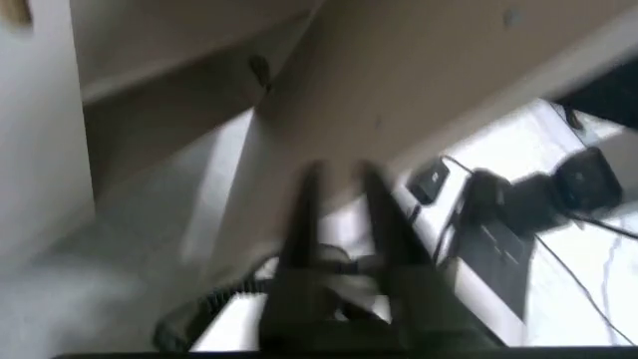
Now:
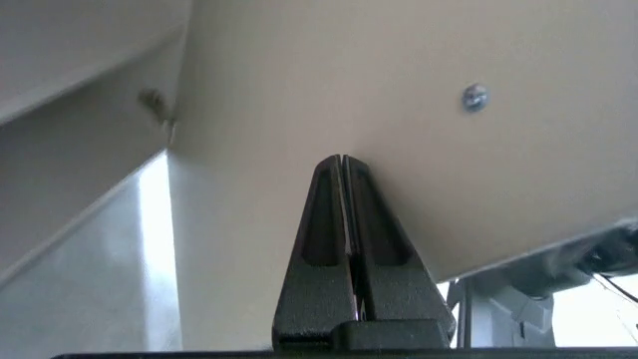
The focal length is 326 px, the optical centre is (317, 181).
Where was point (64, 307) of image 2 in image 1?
[156, 217]
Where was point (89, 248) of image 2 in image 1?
[179, 175]
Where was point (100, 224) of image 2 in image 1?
[190, 158]
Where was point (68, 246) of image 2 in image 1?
[165, 170]
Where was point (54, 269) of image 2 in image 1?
[153, 185]
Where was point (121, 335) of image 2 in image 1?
[193, 251]
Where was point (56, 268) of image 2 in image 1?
[154, 185]
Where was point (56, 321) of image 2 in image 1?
[150, 226]
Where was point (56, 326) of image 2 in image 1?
[149, 230]
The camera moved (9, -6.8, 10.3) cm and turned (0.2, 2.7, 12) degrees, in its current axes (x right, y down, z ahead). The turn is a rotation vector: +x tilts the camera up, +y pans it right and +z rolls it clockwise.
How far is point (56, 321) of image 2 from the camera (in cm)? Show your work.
Same point in image 1: (150, 226)
Lens distortion: small
Without the rotation = (150, 226) rotated by (-0.2, -2.7, -12) degrees = (144, 265)
Parallax in x = 144 - 56 = 88 px
Pixels from centre = 144 - 317 = -173 px
Depth = (focal length × move right - pixels from centre × move ahead) / parallax = (326 × 9 - (-173) × 10.3) / 88 = (2934 - (-1781.9)) / 88 = 4715.9 / 88 = 53.6 cm
